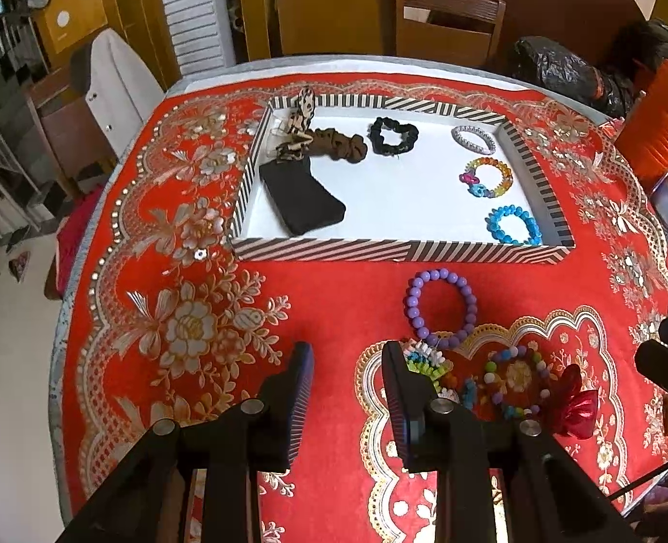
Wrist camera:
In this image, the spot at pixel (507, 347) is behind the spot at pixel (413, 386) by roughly 0.13 meters.
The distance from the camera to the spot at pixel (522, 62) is 0.58 meters.
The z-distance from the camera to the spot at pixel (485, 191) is 0.30 meters.
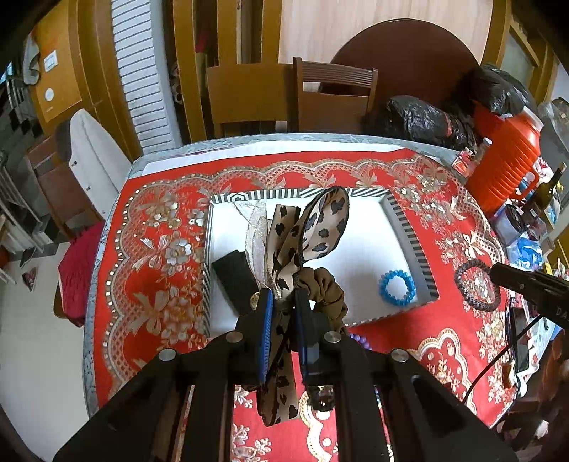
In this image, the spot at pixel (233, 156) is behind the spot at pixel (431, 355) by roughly 0.23 meters.
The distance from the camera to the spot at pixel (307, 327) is 0.08 meters.
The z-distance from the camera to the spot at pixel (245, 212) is 0.37 meters.
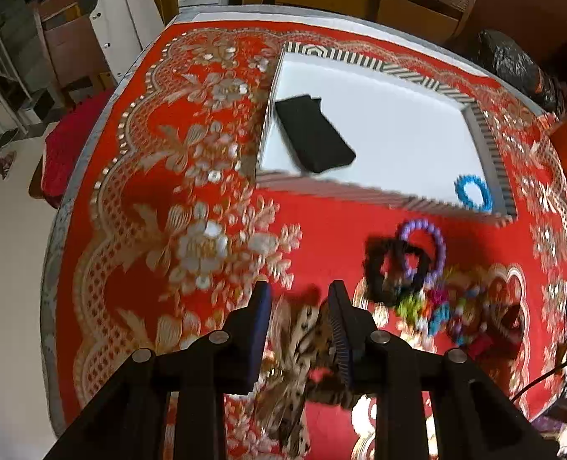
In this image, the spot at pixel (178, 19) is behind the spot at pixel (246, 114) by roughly 0.09 meters.
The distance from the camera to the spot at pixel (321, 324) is 0.18 meters.
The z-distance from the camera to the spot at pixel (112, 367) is 0.17 meters.
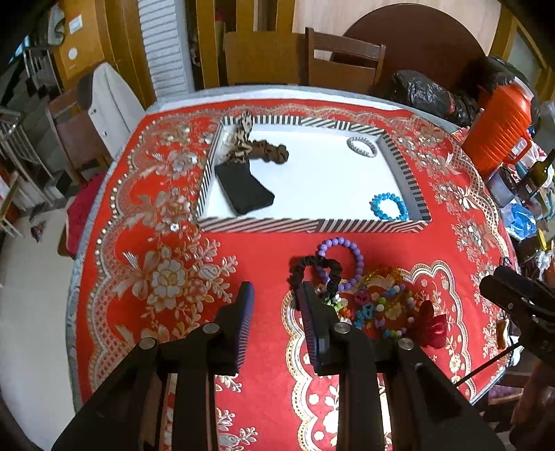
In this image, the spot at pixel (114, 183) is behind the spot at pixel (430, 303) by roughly 0.10 meters.
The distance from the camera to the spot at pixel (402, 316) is 0.23 meters.
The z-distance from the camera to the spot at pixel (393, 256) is 0.27 meters.
